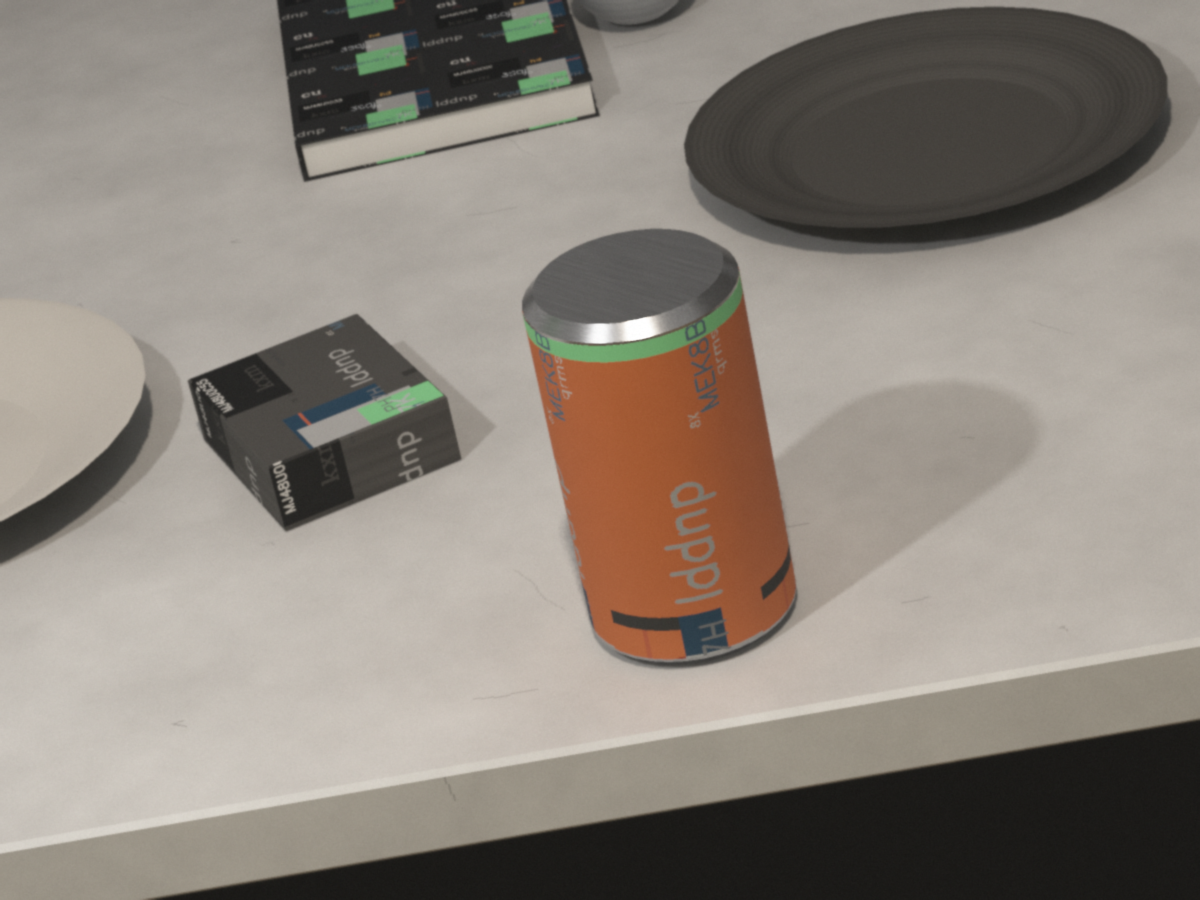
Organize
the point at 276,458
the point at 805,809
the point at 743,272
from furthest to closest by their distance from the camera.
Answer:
1. the point at 805,809
2. the point at 743,272
3. the point at 276,458

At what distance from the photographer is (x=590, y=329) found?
982mm

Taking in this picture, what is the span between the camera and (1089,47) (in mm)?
1335

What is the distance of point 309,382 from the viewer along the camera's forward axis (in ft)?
3.888

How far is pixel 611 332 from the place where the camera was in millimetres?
979

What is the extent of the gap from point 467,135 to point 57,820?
45.1cm

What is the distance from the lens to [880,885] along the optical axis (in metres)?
2.022

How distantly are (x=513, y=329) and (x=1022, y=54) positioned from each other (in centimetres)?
25.2

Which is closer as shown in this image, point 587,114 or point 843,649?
point 843,649

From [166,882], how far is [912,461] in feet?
0.929

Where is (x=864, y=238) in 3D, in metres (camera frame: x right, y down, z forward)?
(0.099, -0.079, 1.260)

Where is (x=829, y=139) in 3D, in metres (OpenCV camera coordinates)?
(0.091, -0.123, 1.328)

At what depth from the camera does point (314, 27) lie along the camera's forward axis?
1486 mm

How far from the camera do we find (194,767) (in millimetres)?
1041

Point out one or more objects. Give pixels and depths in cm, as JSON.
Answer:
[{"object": "plate", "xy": [926, 117], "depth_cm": 132.9}]

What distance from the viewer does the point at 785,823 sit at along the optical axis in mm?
1996

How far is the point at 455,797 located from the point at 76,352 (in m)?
0.318

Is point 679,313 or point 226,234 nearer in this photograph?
point 679,313
